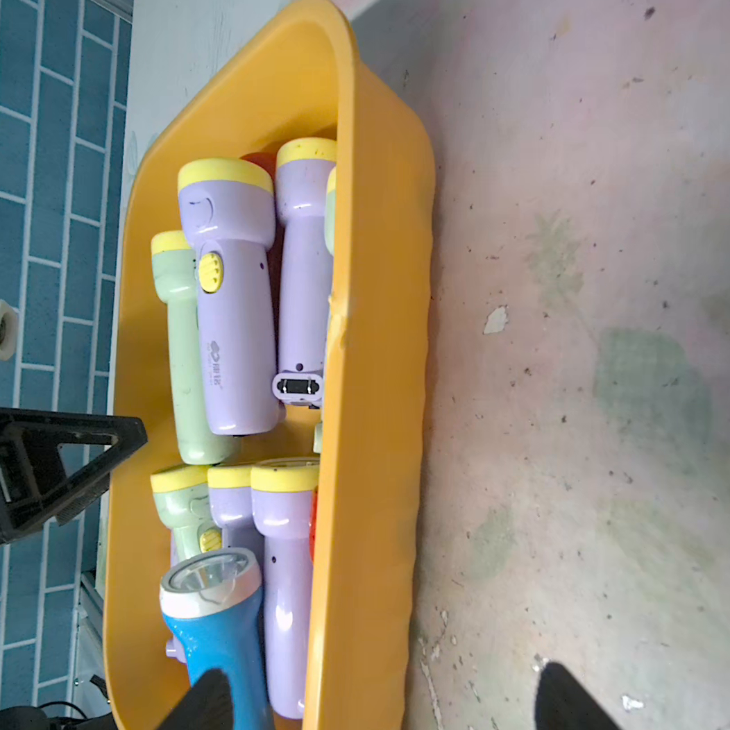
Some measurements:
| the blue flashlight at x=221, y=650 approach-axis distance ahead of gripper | 87mm |
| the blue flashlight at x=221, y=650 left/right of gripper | left |
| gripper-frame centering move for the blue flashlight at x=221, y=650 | left: 71mm, then down: 101mm |
